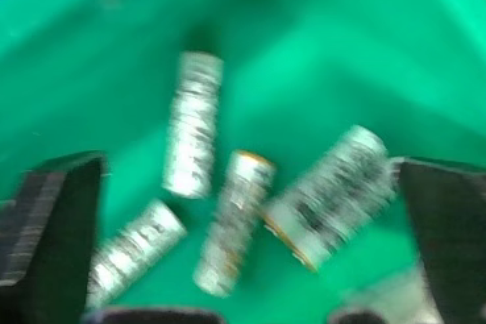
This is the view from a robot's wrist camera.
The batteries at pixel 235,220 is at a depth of 0.17 m.
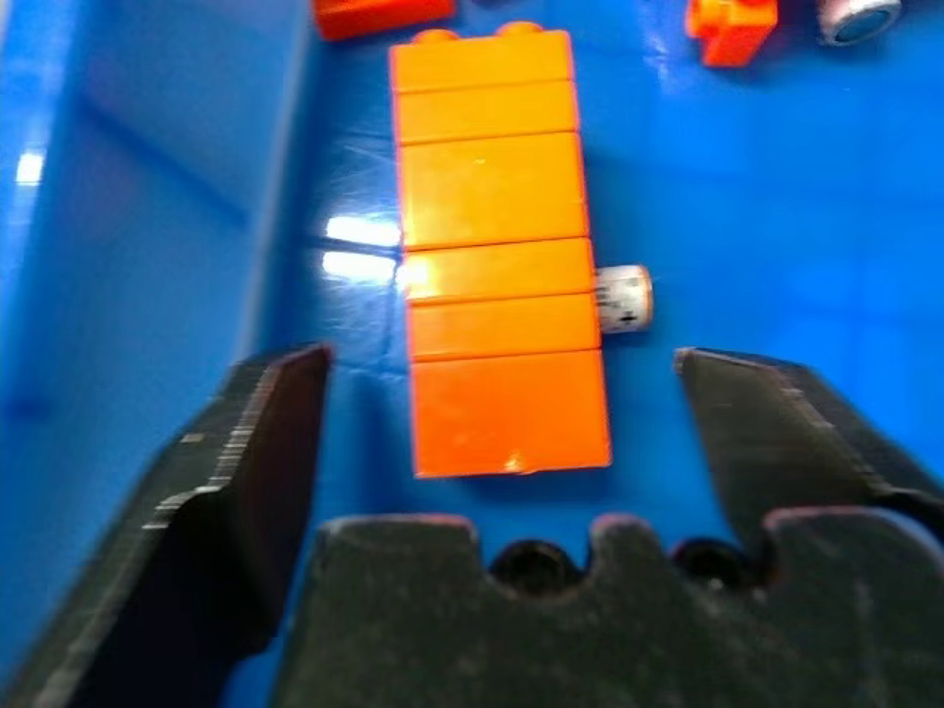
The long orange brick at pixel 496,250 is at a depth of 0.09 m.
